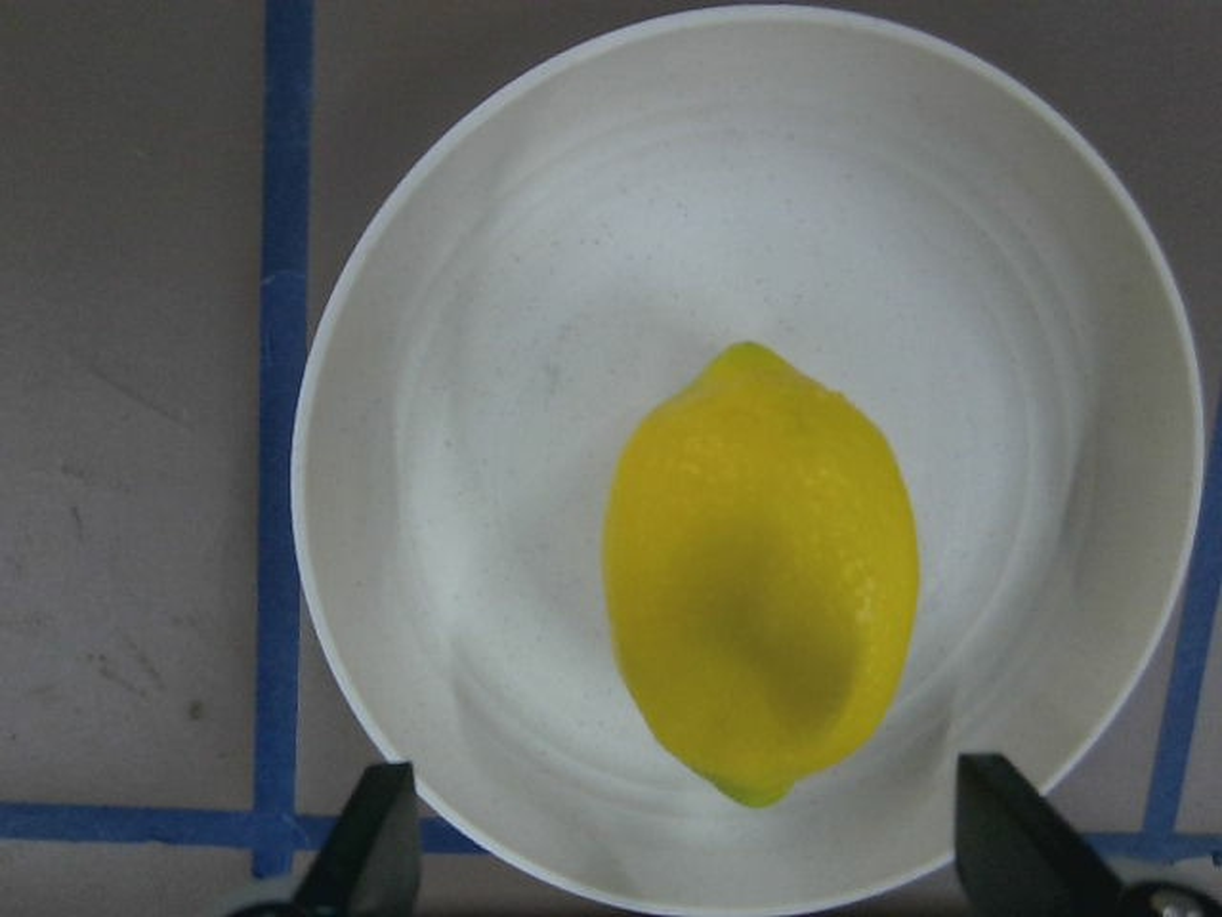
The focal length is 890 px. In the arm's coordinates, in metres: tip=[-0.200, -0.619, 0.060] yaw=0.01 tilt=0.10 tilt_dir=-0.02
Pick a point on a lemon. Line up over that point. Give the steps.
Lemon: at (760, 568)
Going straight down, the gripper lands at: (672, 757)
Gap right in the picture ~ 0.013 m
Gap up in the picture ~ 0.039 m
Picture right, in the arm's axes = (cos(yaw), sin(yaw)) = (cos(0.01), sin(0.01)) = (1.000, 0.010)
Picture up, in the arm's axes = (-sin(yaw), cos(yaw)) = (-0.010, 1.000)
Move = gap right * picture right + gap up * picture up = 0.013 * (1.000, 0.010) + 0.039 * (-0.010, 1.000) = (0.013, 0.039) m
Target = tip + move = (-0.200, -0.619) + (0.013, 0.039) = (-0.187, -0.580) m
Distance to move = sqrt(0.013**2 + 0.039**2) = 0.041 m
Lined up before moving (within 0.02 m)? 0.041 >= 0.02, so no
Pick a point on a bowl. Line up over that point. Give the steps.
Bowl: at (821, 186)
Going straight down, the gripper lands at: (672, 757)
Gap right in the picture ~ 0.041 m
Gap up in the picture ~ 0.113 m
Picture right, in the arm's axes = (cos(yaw), sin(yaw)) = (cos(0.01), sin(0.01)) = (1.000, 0.010)
Picture up, in the arm's axes = (-sin(yaw), cos(yaw)) = (-0.010, 1.000)
Move = gap right * picture right + gap up * picture up = 0.041 * (1.000, 0.010) + 0.113 * (-0.010, 1.000) = (0.040, 0.113) m
Target = tip + move = (-0.200, -0.619) + (0.040, 0.113) = (-0.160, -0.506) m
Distance to move = sqrt(0.040**2 + 0.113**2) = 0.120 m
Lined up before moving (within 0.02 m)? 0.120 >= 0.02, so no
